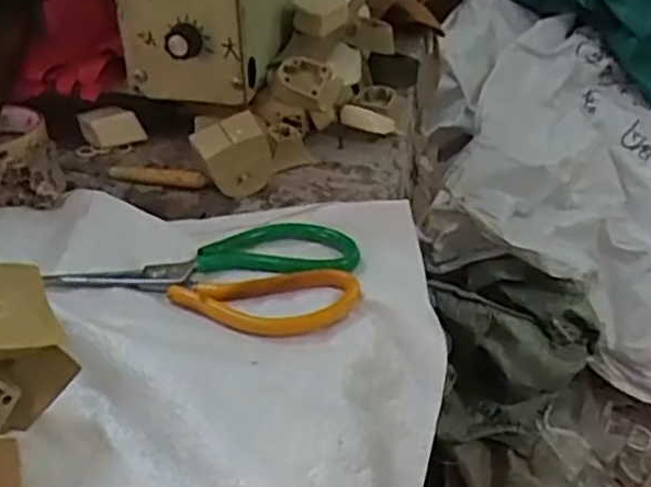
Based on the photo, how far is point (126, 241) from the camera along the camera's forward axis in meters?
0.476

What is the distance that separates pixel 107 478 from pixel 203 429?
0.046m

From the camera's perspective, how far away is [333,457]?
1.121 ft

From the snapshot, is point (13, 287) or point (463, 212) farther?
point (463, 212)

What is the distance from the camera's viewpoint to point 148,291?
0.444 meters

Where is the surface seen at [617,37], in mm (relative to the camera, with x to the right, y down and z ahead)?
(477, -336, 1205)

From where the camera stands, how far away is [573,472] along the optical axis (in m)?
0.942

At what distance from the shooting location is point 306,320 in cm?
41.0

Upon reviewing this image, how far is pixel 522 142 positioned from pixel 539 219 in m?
0.113

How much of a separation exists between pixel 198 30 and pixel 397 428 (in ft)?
1.123

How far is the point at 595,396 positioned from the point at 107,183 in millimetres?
740

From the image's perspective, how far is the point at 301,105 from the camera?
595mm

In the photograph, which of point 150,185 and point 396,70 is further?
point 396,70

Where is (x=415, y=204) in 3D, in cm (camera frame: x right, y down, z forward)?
(9.3, -4.0, 76.1)

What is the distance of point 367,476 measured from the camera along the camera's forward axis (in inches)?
13.53

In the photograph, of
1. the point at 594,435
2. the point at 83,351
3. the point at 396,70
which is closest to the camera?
the point at 83,351

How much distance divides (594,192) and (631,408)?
307 millimetres

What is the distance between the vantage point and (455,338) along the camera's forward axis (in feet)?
2.848

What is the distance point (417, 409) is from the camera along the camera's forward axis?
1.309ft

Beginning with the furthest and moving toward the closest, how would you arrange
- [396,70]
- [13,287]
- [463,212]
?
1. [463,212]
2. [396,70]
3. [13,287]

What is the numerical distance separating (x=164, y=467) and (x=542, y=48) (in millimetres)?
1032

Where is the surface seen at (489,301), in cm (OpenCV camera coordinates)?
(19.2, 6.8, 87.1)
